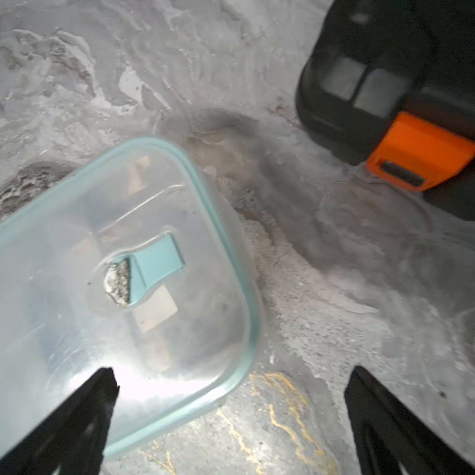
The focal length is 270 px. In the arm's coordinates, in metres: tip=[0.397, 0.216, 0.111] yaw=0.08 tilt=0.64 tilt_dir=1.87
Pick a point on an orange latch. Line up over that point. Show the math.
Orange latch: at (420, 156)
Spot straight below the gripper: (247, 358)
Offset right in the picture ≈ 0.086 m
Offset up in the picture ≈ 0.091 m
Picture right, in the arm's axes = (cos(yaw), sin(yaw)) = (cos(0.08), sin(0.08)) = (0.997, 0.080)
Picture up, in the arm's axes = (-sin(yaw), cos(yaw)) = (-0.080, 0.997)
Move = offset right × picture right + offset up × picture up = 0.086 × (0.997, 0.080) + 0.091 × (-0.080, 0.997) = (0.078, 0.098) m
Target = tip + move = (0.397, 0.216) + (0.078, 0.098) = (0.475, 0.314) m
Length of the move = √(0.078² + 0.098²) = 0.125 m
Lined up to begin with (within 0.02 m)? 0.125 ≥ 0.02, so no
